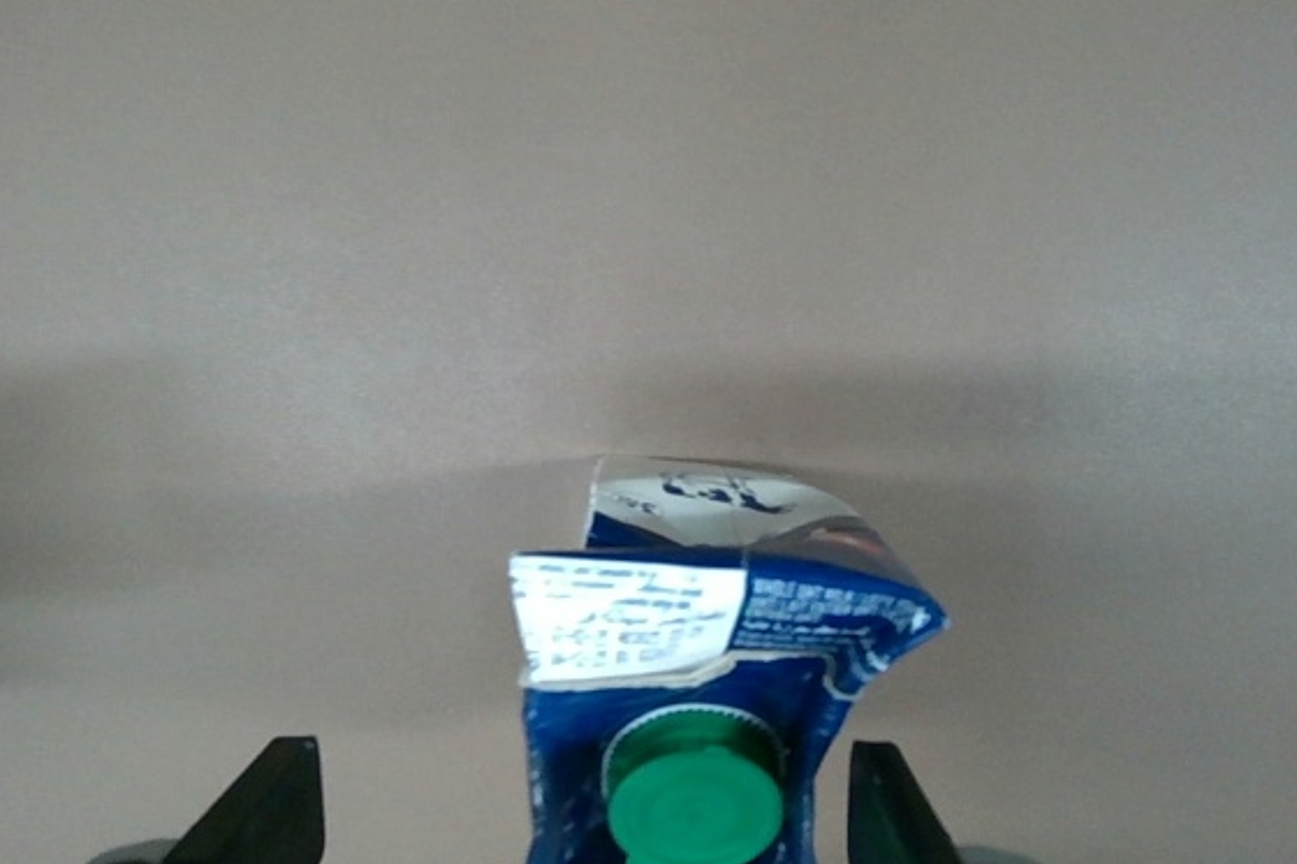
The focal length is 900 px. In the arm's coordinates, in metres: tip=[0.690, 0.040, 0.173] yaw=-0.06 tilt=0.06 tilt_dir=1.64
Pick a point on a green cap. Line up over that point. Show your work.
Green cap: at (693, 767)
Where the gripper would land: (585, 798)
Error right in the image ~ 0.018 m
Error up in the image ~ 0.012 m
Image right, in the arm's axes = (cos(yaw), sin(yaw)) = (cos(-0.06), sin(-0.06)) = (0.998, -0.060)
Image up, in the arm's axes = (-sin(yaw), cos(yaw)) = (0.060, 0.998)
Move = error right * image right + error up * image up = 0.018 * (0.998, -0.060) + 0.012 * (0.060, 0.998) = (0.019, 0.011) m
Goal = tip + move = (0.690, 0.040) + (0.019, 0.011) = (0.709, 0.051) m
Distance to move = sqrt(0.019**2 + 0.011**2) = 0.022 m
Lined up already (within 0.02 m)? 0.022 >= 0.02, so no
